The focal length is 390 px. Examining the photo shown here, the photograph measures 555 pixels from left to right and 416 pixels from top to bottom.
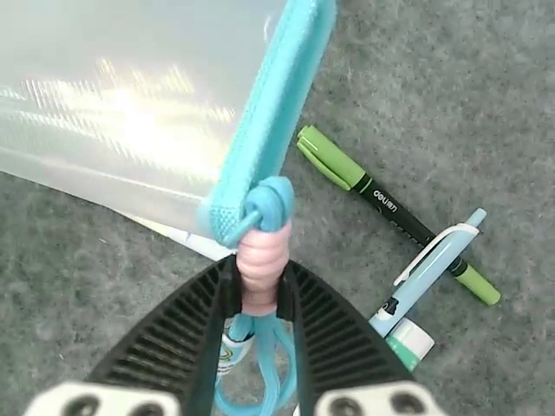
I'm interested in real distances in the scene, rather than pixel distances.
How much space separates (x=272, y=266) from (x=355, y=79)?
144 millimetres

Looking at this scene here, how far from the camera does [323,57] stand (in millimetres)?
225

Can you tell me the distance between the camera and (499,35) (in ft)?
0.765

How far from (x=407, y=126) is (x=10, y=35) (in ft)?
0.709

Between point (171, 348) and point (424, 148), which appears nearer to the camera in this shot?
point (171, 348)

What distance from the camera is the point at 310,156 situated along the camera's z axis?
21.4 cm

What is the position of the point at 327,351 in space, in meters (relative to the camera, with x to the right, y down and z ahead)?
(0.010, 0.034, 0.093)

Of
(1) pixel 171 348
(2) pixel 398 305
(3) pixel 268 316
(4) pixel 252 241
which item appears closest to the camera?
(1) pixel 171 348

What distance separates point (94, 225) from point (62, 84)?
0.073m

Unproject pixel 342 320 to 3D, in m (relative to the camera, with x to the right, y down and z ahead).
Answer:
(0.015, 0.029, 0.103)

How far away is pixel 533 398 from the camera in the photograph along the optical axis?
8.56 inches

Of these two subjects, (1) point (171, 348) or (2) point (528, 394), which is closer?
(1) point (171, 348)

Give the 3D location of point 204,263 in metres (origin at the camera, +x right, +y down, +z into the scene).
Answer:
(-0.044, 0.030, 0.212)

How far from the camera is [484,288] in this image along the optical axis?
0.702ft

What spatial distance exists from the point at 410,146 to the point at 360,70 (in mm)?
52

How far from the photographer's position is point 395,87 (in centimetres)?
22.6

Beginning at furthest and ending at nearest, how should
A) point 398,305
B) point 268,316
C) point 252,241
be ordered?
point 398,305 → point 268,316 → point 252,241

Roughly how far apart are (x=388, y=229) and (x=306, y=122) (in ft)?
0.250

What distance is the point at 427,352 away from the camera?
216mm

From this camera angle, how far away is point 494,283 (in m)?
0.221

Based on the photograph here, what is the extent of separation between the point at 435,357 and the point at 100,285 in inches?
7.31

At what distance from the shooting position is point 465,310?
21.9 cm
